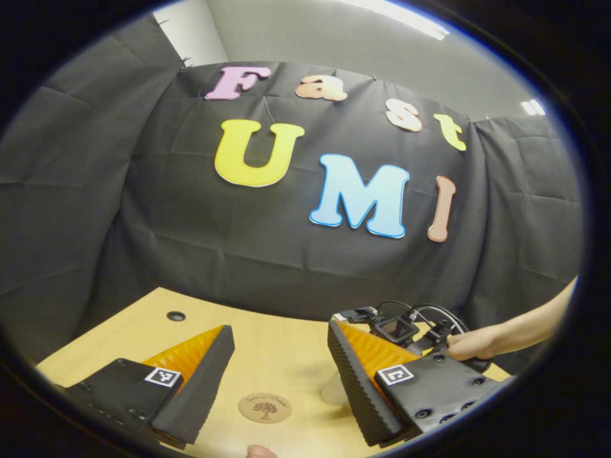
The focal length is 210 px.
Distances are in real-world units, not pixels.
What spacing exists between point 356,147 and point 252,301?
849mm

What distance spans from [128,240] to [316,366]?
3.091 feet

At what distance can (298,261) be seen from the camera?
2.505ft

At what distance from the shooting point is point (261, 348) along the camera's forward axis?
1.468 feet

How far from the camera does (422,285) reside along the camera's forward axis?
828mm

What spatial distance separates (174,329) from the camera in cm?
39.6

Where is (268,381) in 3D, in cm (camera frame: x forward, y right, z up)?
(30.9, -6.3, -36.4)

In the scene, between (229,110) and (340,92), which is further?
(340,92)

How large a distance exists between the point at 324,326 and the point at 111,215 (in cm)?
109.2

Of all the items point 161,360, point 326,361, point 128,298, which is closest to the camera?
point 161,360

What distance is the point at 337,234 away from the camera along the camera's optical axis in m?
0.784

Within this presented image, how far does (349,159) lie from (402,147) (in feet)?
1.051

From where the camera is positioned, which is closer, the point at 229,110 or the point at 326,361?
the point at 326,361

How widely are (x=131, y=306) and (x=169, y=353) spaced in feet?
1.898

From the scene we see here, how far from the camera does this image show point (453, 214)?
857 millimetres

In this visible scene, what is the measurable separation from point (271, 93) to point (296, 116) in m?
0.232

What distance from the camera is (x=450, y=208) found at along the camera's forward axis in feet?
2.807

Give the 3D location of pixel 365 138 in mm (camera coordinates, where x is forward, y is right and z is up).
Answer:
(822, 286, 464)

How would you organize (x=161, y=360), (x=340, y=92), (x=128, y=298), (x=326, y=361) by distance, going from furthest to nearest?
(x=340, y=92) → (x=128, y=298) → (x=326, y=361) → (x=161, y=360)

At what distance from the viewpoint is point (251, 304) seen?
73.4 cm

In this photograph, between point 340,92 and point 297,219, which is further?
point 340,92

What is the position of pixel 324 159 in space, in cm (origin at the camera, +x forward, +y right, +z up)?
(79.3, 8.6, 32.5)

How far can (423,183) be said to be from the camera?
841 millimetres
